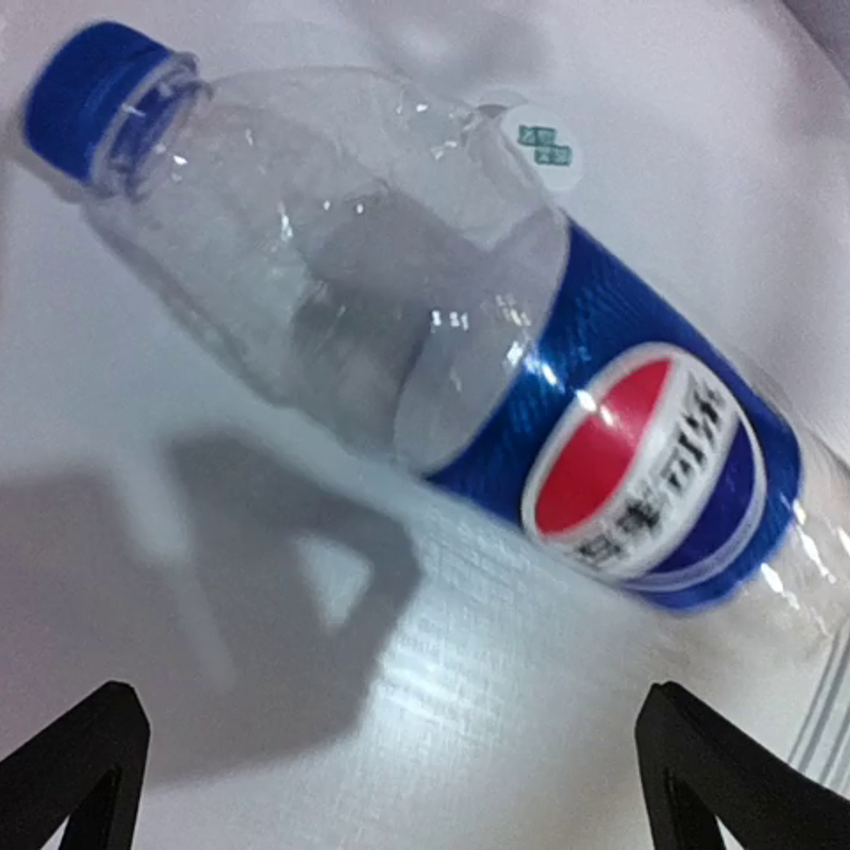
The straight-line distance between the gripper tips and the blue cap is 12.5 cm.
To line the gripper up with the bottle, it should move 1.1 cm right and 6.8 cm up.
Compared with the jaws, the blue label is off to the right.
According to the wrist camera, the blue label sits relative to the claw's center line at 4.1 cm up.
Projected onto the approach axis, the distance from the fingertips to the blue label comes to 2.2 cm.
